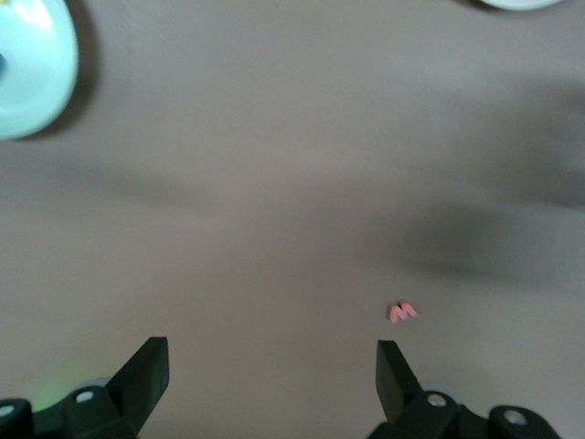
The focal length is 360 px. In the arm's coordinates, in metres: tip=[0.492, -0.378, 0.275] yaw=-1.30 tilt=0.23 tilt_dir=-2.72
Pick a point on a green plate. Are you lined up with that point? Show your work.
Green plate: at (37, 83)
Where the gripper would land: (277, 201)
Gap right in the picture ~ -0.247 m
Gap up in the picture ~ 0.140 m
Picture right, in the arm's axes = (cos(yaw), sin(yaw)) = (cos(-1.30), sin(-1.30)) = (0.267, -0.964)
Picture up, in the arm's axes = (-sin(yaw), cos(yaw)) = (0.964, 0.267)
Move = gap right * picture right + gap up * picture up = -0.247 * (0.267, -0.964) + 0.140 * (0.964, 0.267) = (0.069, 0.275) m
New position = tip + move = (0.492, -0.378) + (0.069, 0.275) = (0.561, -0.103) m
Distance to move = sqrt(0.069**2 + 0.275**2) = 0.284 m
Lined up (within 0.02 m)? 0.284 >= 0.02, so no
